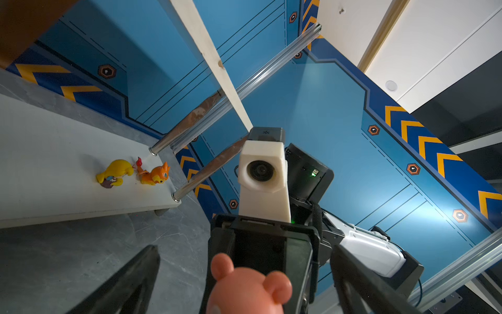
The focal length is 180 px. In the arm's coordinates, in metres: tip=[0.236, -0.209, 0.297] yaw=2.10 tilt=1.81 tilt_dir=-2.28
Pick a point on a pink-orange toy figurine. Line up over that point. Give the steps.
Pink-orange toy figurine: at (244, 292)
Spot straight below the gripper: (220, 273)
Error right in the picture ≈ 0.012 m
Error up in the picture ≈ -0.008 m
Picture right, in the arm's axes = (cos(yaw), sin(yaw)) = (cos(2.10), sin(2.10)) = (-0.505, 0.863)
Picture up, in the arm's axes = (-sin(yaw), cos(yaw)) = (-0.863, -0.505)
Move = error right × picture right + error up × picture up = 0.012 × (-0.505, 0.863) + (-0.008) × (-0.863, -0.505) = (0.001, 0.014) m
New position = tip + move = (0.236, -0.209) + (0.001, 0.014) = (0.237, -0.195) m
Distance to move = √(0.001² + 0.014²) = 0.014 m
Lined up before the move (within 0.02 m)? 0.014 < 0.02, so yes
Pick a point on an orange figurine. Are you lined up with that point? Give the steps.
Orange figurine: at (155, 177)
Spot straight below the gripper: (220, 273)
Error right in the picture ≈ -0.108 m
Error up in the picture ≈ 0.315 m
Picture right, in the arm's axes = (cos(yaw), sin(yaw)) = (cos(2.10), sin(2.10)) = (-0.505, 0.863)
Picture up, in the arm's axes = (-sin(yaw), cos(yaw)) = (-0.863, -0.505)
Move = error right × picture right + error up × picture up = -0.108 × (-0.505, 0.863) + 0.315 × (-0.863, -0.505) = (-0.217, -0.252) m
New position = tip + move = (0.236, -0.209) + (-0.217, -0.252) = (0.019, -0.461) m
Distance to move = √((-0.217)² + (-0.252)²) = 0.333 m
Lined up (within 0.02 m)? 0.333 ≥ 0.02, so no
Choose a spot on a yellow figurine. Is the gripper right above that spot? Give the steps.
Yellow figurine: at (121, 168)
Spot straight below the gripper: (220, 273)
Error right in the picture ≈ -0.143 m
Error up in the picture ≈ 0.224 m
Picture right, in the arm's axes = (cos(yaw), sin(yaw)) = (cos(2.10), sin(2.10)) = (-0.505, 0.863)
Picture up, in the arm's axes = (-sin(yaw), cos(yaw)) = (-0.863, -0.505)
Move = error right × picture right + error up × picture up = -0.143 × (-0.505, 0.863) + 0.224 × (-0.863, -0.505) = (-0.121, -0.237) m
New position = tip + move = (0.236, -0.209) + (-0.121, -0.237) = (0.115, -0.446) m
Distance to move = √((-0.121)² + (-0.237)²) = 0.266 m
Lined up (within 0.02 m)? 0.266 ≥ 0.02, so no
